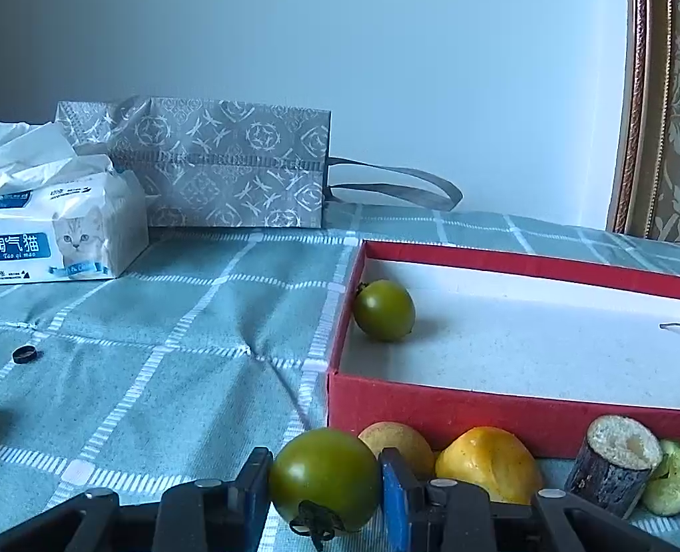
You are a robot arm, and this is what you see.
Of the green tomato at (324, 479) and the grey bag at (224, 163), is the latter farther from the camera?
yes
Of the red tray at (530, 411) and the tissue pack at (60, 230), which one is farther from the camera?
the tissue pack
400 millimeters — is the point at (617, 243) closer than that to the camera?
no
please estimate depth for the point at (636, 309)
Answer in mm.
around 346 millimeters
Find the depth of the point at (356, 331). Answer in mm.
around 293 millimeters
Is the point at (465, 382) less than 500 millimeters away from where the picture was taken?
yes
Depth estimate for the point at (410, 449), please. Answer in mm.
around 174 millimeters
